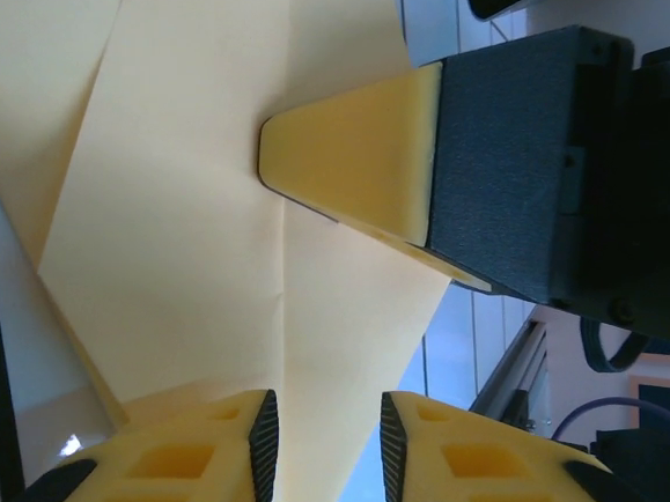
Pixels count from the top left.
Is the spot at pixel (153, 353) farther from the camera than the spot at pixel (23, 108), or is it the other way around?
spot at pixel (153, 353)
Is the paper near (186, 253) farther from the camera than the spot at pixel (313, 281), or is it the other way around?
spot at pixel (313, 281)
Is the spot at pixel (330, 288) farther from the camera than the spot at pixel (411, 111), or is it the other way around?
spot at pixel (330, 288)
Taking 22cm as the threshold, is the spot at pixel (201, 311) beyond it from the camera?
no
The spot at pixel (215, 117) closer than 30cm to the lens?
yes
